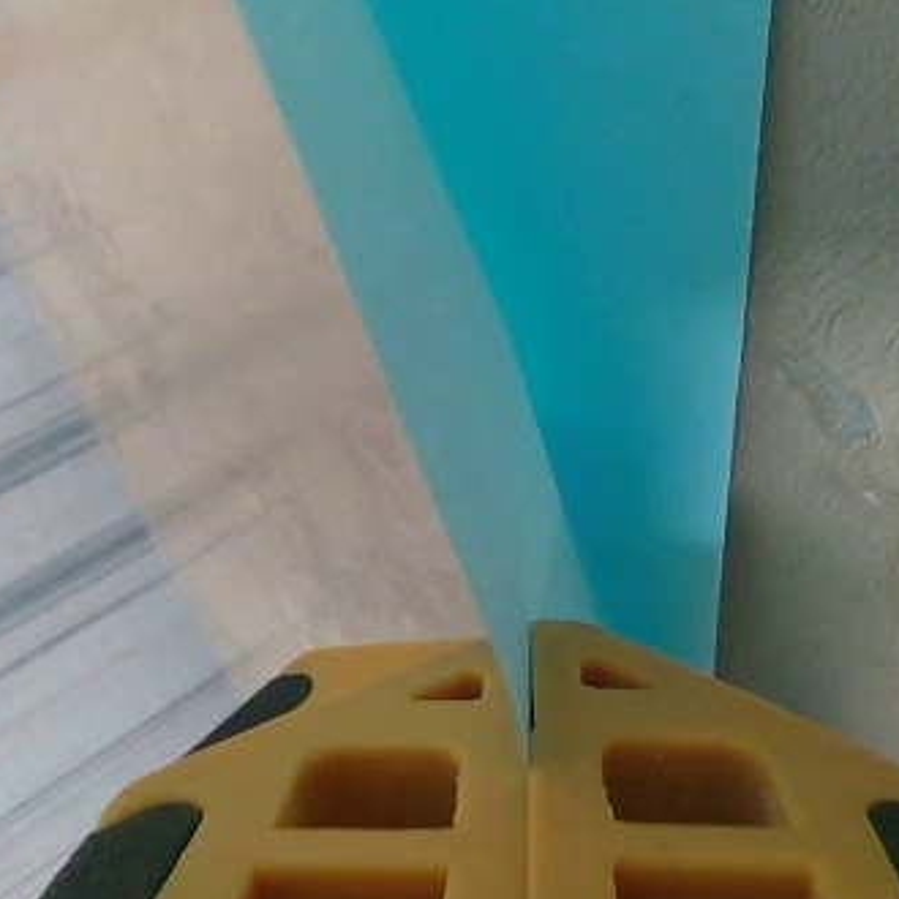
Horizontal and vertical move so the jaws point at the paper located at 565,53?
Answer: The offset is 3 mm to the right and 39 mm up.
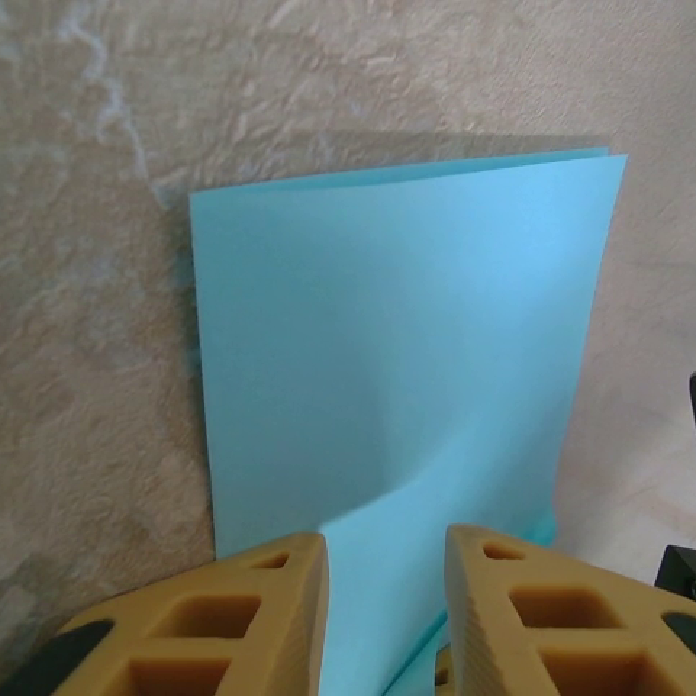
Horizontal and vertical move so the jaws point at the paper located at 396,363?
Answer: The offset is 3 mm to the right and 29 mm up.
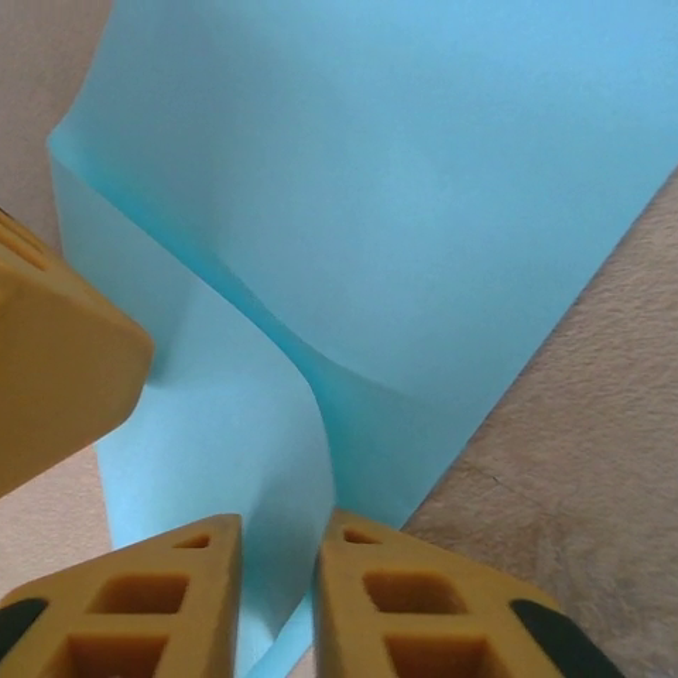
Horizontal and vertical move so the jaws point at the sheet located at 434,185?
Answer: The offset is 23 mm to the right and 55 mm up.
